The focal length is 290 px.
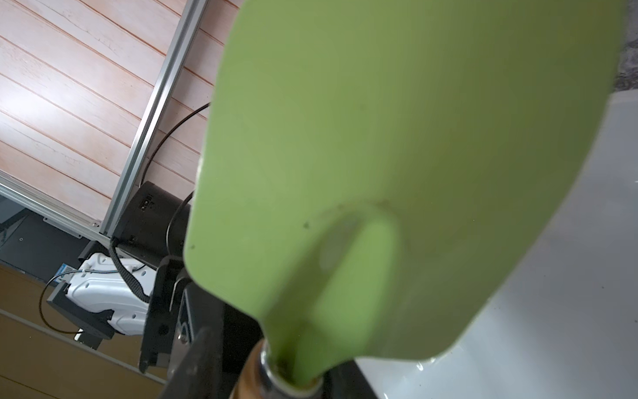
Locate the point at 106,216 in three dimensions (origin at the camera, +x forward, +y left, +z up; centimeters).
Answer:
(57.8, 46.8, -3.6)

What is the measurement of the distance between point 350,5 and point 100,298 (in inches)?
17.90

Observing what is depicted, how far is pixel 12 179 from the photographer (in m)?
0.55

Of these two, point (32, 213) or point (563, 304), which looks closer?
point (563, 304)

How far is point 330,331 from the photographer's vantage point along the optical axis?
0.07 meters

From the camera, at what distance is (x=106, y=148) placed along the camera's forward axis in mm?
552

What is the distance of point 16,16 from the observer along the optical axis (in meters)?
0.44

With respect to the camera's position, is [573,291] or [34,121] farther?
[34,121]

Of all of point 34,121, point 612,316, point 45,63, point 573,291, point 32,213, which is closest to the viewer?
point 612,316

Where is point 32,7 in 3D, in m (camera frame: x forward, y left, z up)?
(0.436, 0.529, 0.331)

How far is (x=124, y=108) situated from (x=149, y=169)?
0.13m

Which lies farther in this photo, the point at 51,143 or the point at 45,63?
the point at 51,143

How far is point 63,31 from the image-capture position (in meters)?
0.46

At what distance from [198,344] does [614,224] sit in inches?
11.31

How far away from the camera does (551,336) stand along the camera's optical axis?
247 mm

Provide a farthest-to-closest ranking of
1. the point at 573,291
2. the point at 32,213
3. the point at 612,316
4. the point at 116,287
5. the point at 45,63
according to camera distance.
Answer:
the point at 32,213
the point at 45,63
the point at 116,287
the point at 573,291
the point at 612,316

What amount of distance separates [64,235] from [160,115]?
1.452 ft

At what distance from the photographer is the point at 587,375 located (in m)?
0.22

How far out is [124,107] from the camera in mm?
526

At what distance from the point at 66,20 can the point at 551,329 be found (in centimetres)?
77.4

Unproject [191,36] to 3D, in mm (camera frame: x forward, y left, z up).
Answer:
(489, 235, 280)

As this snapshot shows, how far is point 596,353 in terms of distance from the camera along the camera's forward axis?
0.23m

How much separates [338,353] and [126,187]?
651 mm
